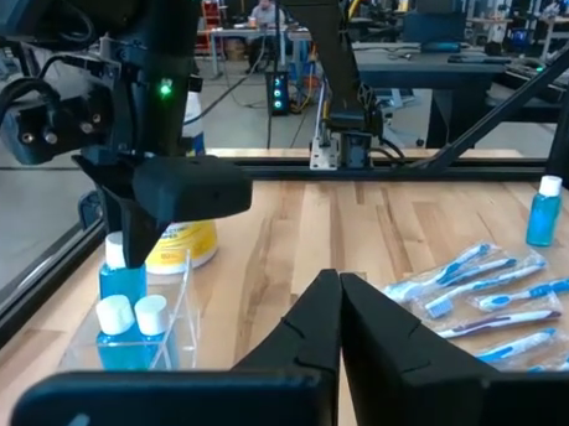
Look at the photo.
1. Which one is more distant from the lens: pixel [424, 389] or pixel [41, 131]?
pixel [41, 131]
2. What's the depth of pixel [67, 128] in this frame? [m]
~0.226 meters
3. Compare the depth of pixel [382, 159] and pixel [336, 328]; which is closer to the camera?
pixel [336, 328]
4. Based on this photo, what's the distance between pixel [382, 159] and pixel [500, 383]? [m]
~0.772 meters
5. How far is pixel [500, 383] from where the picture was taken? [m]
~0.034 meters
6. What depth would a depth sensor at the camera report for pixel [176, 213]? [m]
~0.231 meters
